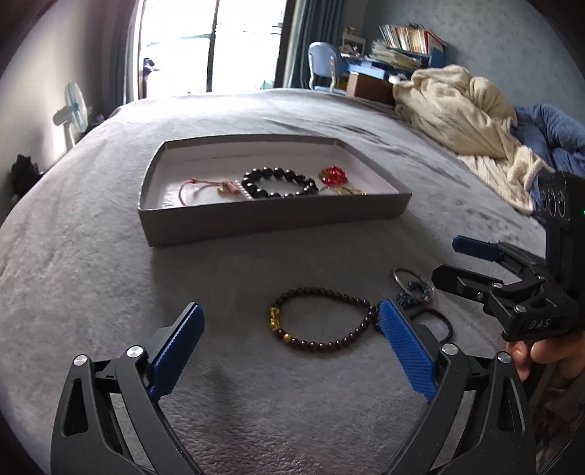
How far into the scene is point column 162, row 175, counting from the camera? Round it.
about 25 cm
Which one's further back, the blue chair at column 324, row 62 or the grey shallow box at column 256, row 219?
the blue chair
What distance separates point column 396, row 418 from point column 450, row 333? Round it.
about 8 cm
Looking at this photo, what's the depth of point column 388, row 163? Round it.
about 41 cm
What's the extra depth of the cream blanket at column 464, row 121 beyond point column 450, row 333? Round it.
about 53 cm
